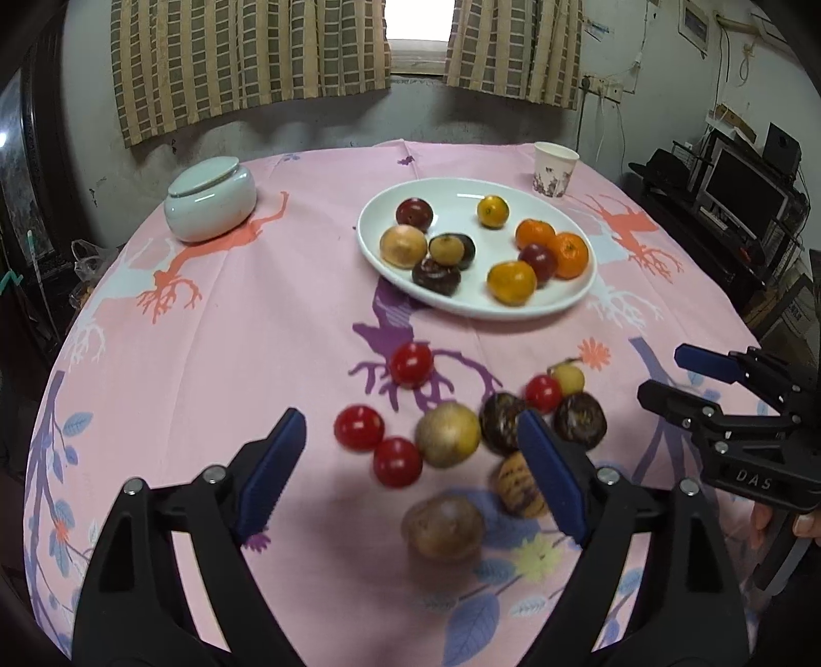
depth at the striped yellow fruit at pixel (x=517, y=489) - 14.8 centimeters.
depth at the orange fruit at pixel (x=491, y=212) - 33.4 centimeters.
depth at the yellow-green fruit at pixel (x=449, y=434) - 17.3 centimeters.
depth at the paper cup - 37.4 centimeters.
